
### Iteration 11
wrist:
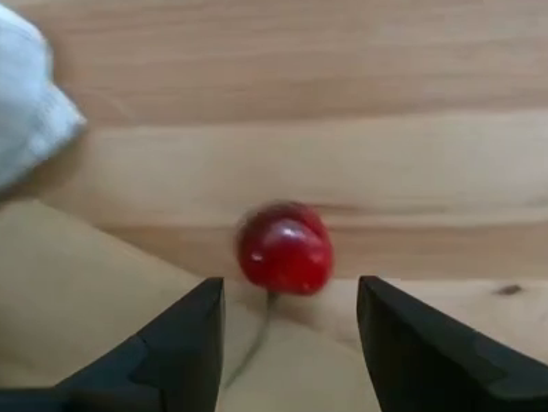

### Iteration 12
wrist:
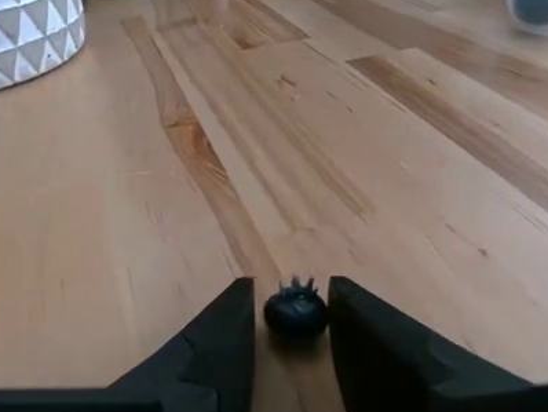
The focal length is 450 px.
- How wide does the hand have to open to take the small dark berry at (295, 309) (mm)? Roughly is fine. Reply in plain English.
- The span of the small dark berry at (295, 309) from edge to edge is 14 millimeters.
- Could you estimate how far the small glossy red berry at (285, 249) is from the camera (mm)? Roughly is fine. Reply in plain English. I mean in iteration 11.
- The estimated depth of the small glossy red berry at (285, 249) from the camera is 108 millimeters.
